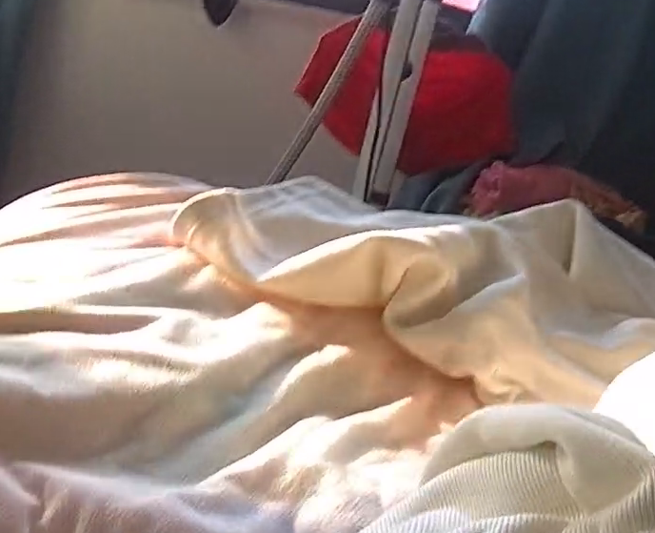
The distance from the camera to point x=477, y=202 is 1.462 meters.
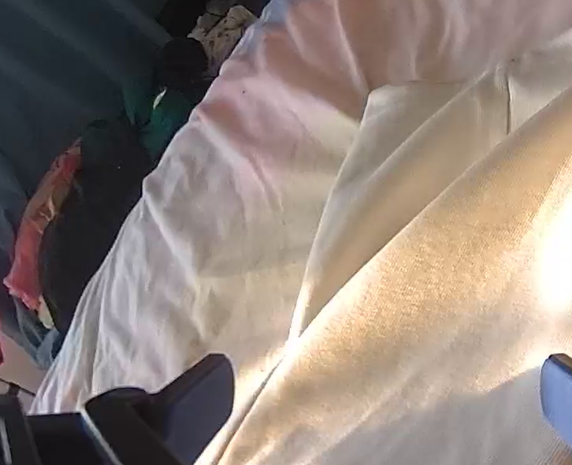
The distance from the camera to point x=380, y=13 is 0.487 meters.
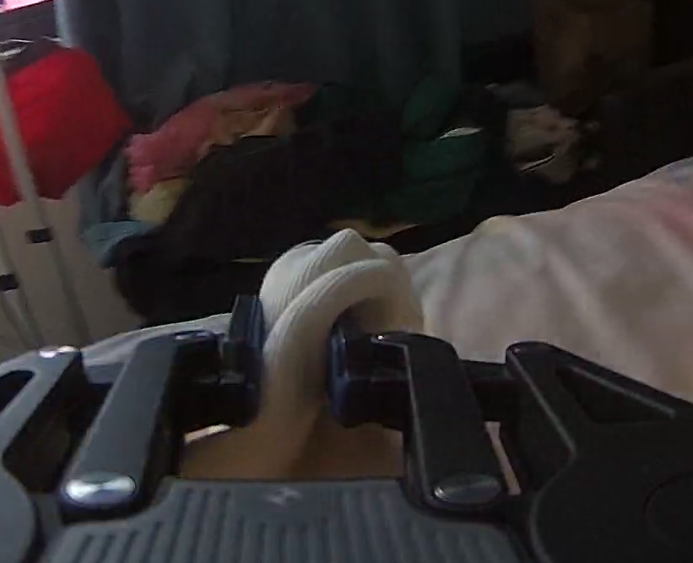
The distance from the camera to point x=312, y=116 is 1.294 meters.
